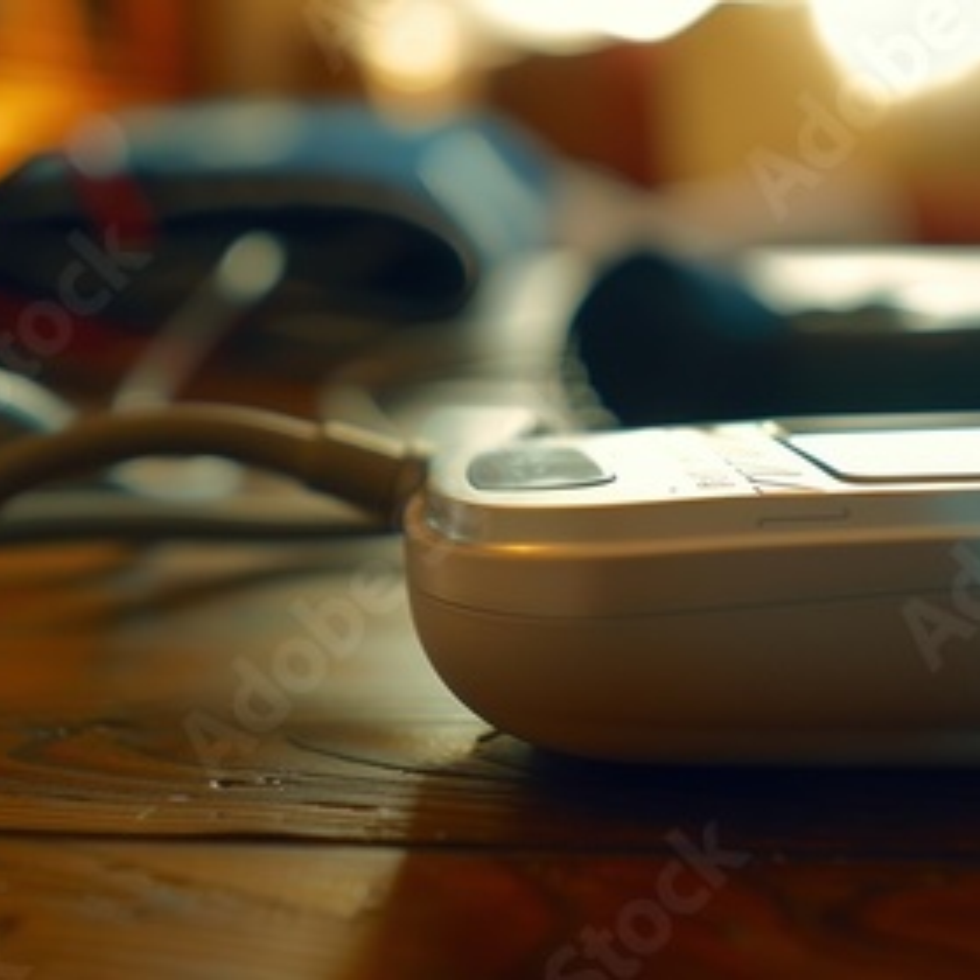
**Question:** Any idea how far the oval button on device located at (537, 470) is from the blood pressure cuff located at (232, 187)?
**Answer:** 26 cm

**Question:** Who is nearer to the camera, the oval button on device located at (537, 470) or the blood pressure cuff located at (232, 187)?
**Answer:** the oval button on device

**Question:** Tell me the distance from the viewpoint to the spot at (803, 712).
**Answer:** 26 cm

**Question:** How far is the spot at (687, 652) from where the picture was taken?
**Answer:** 26 cm

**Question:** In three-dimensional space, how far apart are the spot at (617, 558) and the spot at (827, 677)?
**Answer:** 3 cm

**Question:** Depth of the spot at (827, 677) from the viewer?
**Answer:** 26 cm

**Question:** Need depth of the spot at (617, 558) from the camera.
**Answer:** 26 cm

